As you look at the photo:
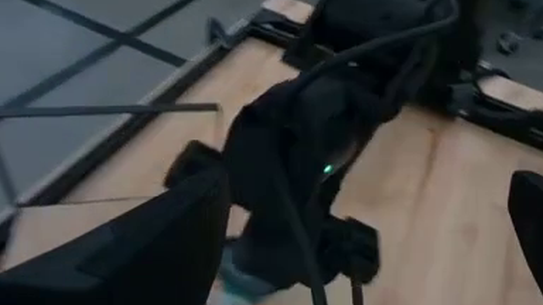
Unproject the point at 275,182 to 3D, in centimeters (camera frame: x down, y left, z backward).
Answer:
(1.7, -0.3, -26.0)

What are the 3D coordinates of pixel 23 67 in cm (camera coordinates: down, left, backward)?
(-36.7, 103.7, -206.6)

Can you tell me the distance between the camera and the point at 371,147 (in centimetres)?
69.7

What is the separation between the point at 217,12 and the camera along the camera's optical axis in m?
2.58

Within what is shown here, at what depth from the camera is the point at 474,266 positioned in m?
0.57

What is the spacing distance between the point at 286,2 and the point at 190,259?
95.7 centimetres

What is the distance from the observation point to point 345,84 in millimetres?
270

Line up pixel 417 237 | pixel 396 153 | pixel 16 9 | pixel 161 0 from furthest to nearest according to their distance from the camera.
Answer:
pixel 161 0 > pixel 16 9 > pixel 396 153 > pixel 417 237

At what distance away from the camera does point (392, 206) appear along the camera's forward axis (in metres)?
0.62

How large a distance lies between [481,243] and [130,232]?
2.001 feet

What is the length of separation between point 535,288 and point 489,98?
0.37 m

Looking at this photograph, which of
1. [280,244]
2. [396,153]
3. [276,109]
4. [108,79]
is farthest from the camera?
[108,79]

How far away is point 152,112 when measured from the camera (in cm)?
69.4

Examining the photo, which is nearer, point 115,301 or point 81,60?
point 115,301

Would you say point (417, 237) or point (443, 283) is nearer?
point (443, 283)

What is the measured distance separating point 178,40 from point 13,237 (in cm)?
196.8

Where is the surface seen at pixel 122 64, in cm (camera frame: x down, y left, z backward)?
(-40.3, 66.4, -215.2)

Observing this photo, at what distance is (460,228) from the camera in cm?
60.7

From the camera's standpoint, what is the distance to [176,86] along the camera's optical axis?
737 millimetres

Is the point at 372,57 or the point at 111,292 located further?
the point at 372,57

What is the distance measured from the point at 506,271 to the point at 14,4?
2549 millimetres

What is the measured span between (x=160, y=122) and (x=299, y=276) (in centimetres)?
44.3

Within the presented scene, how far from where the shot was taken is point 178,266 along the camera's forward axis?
0.274ft
